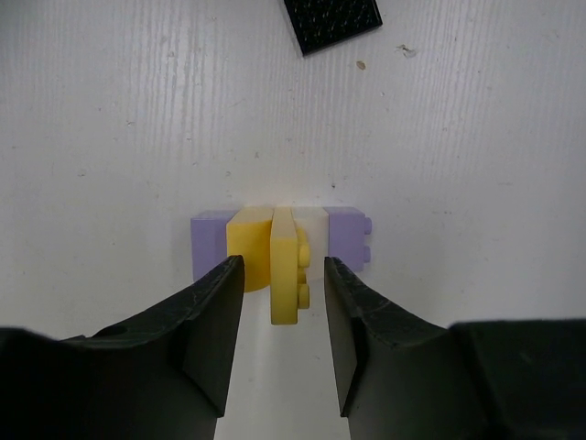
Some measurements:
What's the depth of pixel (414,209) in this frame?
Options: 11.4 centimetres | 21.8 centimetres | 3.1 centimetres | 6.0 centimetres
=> 21.8 centimetres
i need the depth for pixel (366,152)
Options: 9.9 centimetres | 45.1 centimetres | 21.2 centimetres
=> 21.2 centimetres
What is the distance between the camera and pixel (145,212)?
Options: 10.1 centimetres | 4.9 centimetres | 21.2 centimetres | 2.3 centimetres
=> 21.2 centimetres
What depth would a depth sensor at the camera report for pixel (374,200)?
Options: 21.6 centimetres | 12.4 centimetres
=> 21.6 centimetres
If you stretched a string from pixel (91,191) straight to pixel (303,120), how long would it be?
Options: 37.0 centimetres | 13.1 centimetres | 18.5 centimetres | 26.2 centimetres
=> 13.1 centimetres
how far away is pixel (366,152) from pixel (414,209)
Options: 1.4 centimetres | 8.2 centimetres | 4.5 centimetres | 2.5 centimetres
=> 4.5 centimetres
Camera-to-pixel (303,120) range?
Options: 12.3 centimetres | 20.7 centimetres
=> 20.7 centimetres
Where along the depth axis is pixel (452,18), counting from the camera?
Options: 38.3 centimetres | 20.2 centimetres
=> 20.2 centimetres
